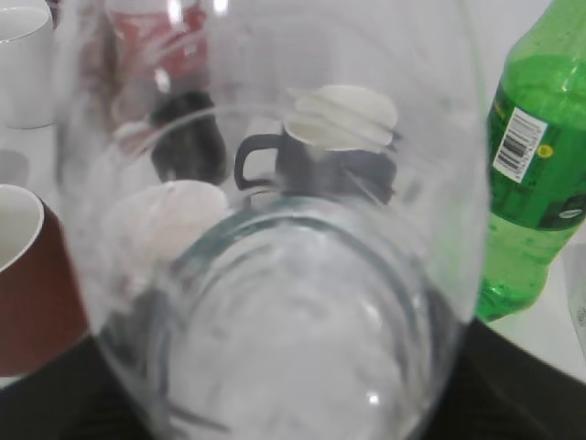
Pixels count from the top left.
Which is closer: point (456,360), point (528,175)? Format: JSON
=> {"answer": "point (456,360)"}
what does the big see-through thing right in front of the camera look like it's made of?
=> it looks like clear glass or clear plastic.
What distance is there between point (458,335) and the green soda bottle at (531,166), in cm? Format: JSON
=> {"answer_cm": 13.3}
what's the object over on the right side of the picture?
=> a green soda bottle
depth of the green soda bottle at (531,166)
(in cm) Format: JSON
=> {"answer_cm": 19.0}
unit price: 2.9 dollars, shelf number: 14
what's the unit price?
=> 2.9 dollars
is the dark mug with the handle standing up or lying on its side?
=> standing upright
